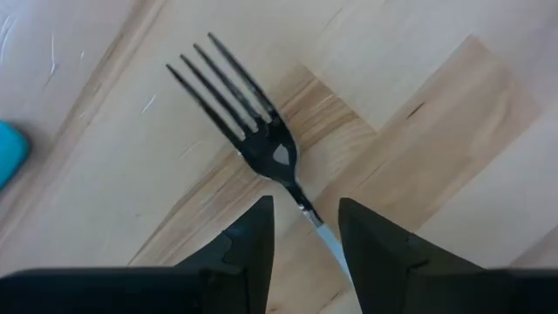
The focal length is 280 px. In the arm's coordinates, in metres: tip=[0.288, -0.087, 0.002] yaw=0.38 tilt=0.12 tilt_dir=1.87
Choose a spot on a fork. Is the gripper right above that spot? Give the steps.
Fork: pixel (260, 146)
Going straight down, the gripper lands at: (305, 199)
Error right in the image ≈ -0.019 m
Error up in the image ≈ 0.023 m
Image right, in the arm's axes = (cos(yaw), sin(yaw)) = (cos(0.38), sin(0.38)) = (0.929, 0.371)
Image up, in the arm's axes = (-sin(yaw), cos(yaw)) = (-0.371, 0.929)
Move = error right × image right + error up × image up = -0.019 × (0.929, 0.371) + 0.023 × (-0.371, 0.929) = (-0.026, 0.014) m
Goal = tip + move = (0.288, -0.087) + (-0.026, 0.014) = (0.262, -0.073) m
Length of the move = √((-0.026)² + 0.014²) = 0.030 m
Lined up (within 0.02 m)? 0.030 ≥ 0.02, so no
